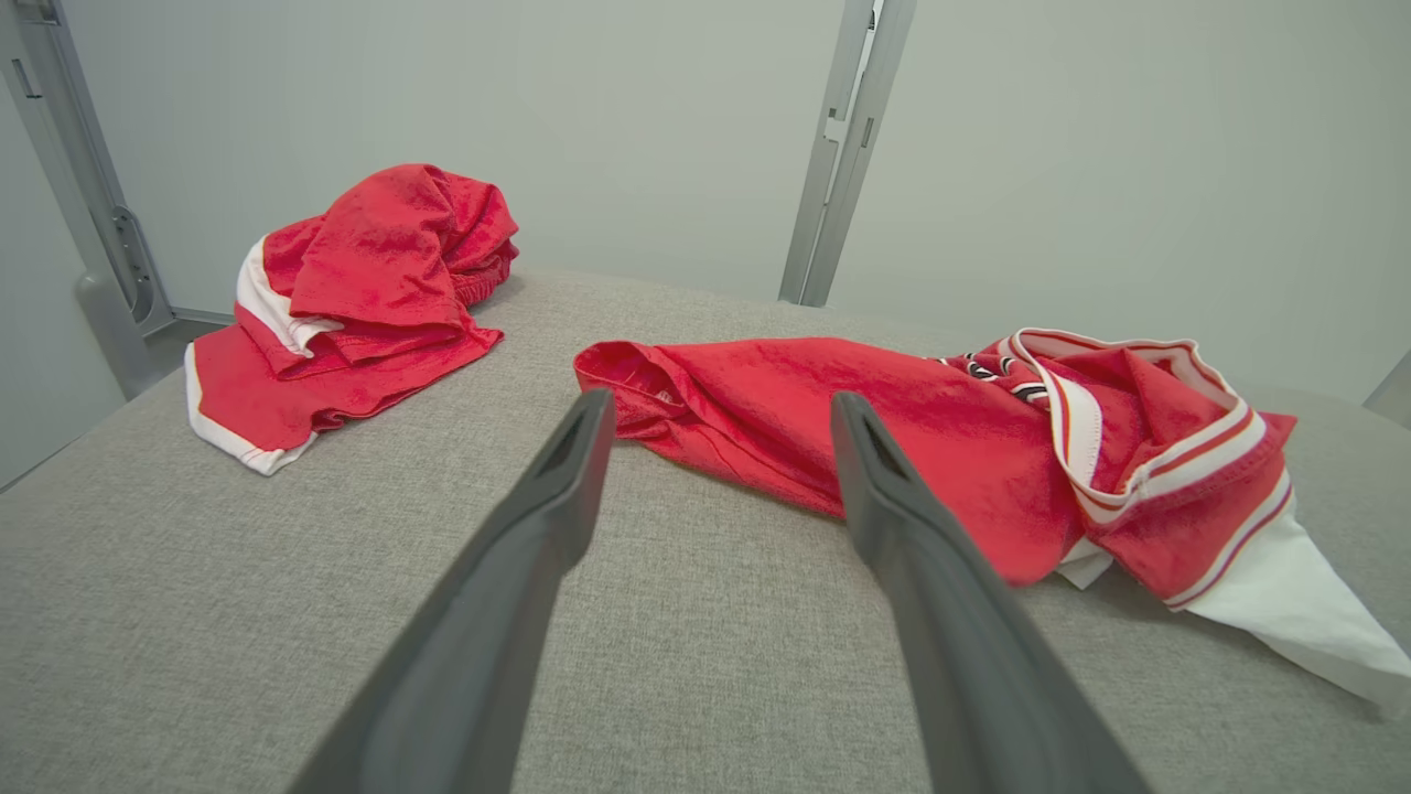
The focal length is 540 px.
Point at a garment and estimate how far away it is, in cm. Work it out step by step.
Pixel: (359, 282)
Opposite edges: (187, 399), (511, 218)
Size in the image = √((511 - 187)² + (399 - 218)²) = 371 px
True size ≈ 21.6 cm
Distance from the camera = focal length × true size / size in the image = 540 × 21.6 / 371 = 31.4 cm
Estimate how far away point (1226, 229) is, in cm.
71.3
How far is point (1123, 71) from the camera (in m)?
0.621
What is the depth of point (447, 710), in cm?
5.5
